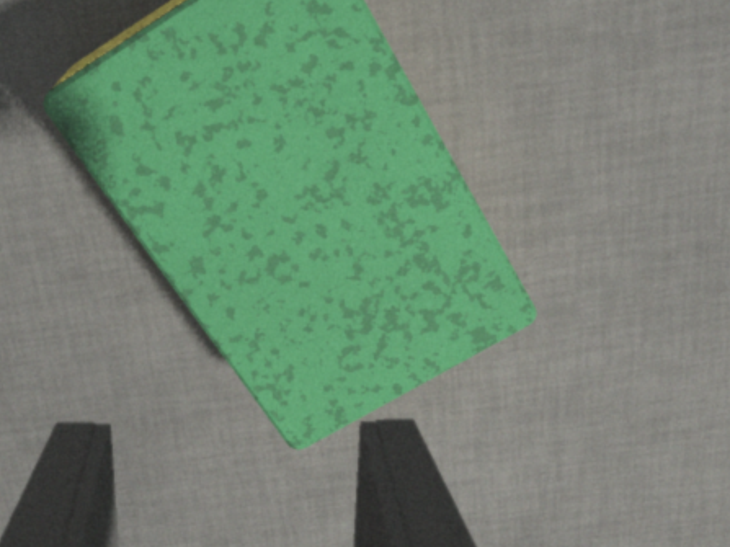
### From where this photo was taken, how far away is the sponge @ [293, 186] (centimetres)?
18.0 centimetres.

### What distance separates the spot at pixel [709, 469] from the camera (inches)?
10.6 inches.

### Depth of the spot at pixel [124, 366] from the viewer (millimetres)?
228 millimetres.

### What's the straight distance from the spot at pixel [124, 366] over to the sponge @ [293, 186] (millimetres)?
81 millimetres.

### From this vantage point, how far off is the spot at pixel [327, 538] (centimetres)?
26.0 centimetres.

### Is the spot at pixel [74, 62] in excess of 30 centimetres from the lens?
No.

